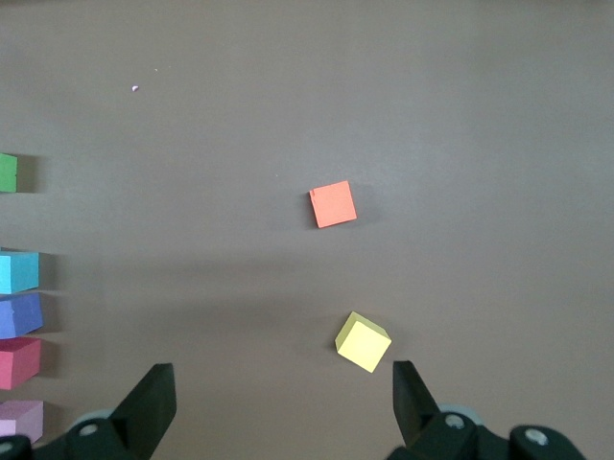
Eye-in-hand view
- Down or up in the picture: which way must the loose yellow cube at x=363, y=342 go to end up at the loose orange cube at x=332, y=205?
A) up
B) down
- A
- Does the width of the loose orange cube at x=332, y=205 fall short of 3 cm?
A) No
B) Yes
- A
